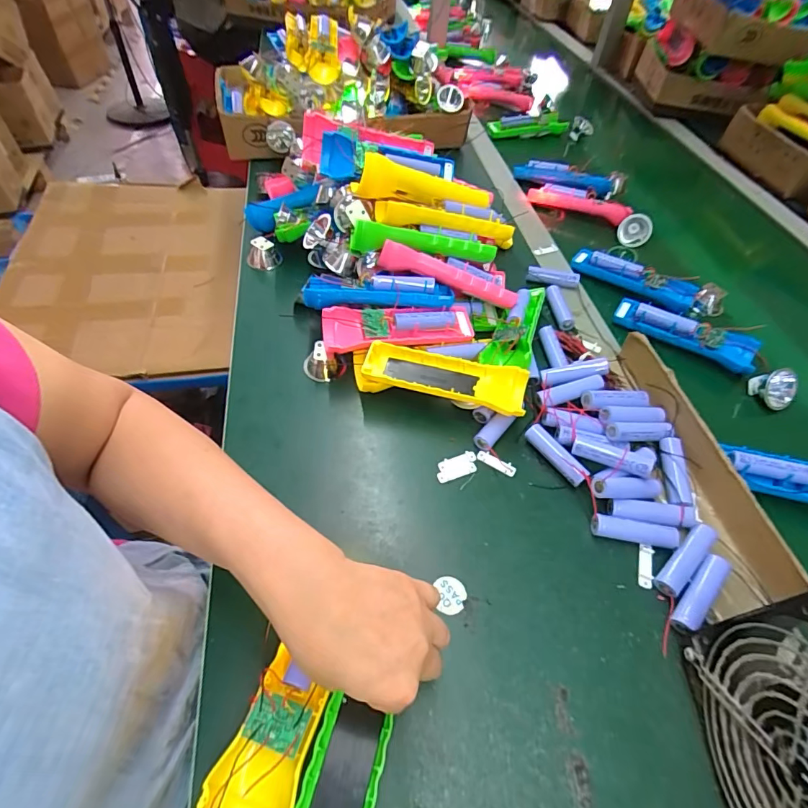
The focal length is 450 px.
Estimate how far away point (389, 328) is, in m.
0.452
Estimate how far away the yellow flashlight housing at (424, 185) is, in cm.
50.1
